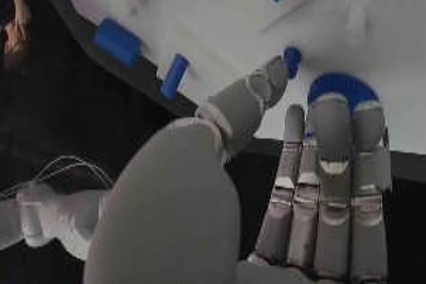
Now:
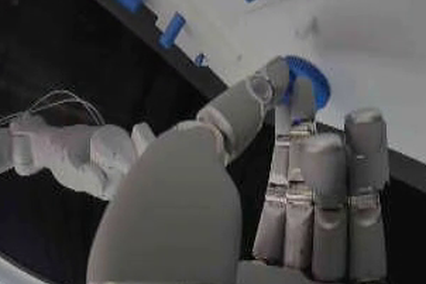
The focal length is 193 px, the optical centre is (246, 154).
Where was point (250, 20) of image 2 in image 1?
[269, 39]
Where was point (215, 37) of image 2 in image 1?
[225, 74]
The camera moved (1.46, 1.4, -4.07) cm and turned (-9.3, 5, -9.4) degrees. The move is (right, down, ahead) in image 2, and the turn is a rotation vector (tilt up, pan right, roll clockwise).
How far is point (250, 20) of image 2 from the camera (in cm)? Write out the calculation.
In image 1: (269, 39)
Lens distortion: too large to triangulate
Estimated depth ~ 15.8 cm
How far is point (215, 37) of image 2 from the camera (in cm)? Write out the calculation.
In image 1: (225, 74)
Lens distortion: too large to triangulate
Estimated depth ~ 22.3 cm
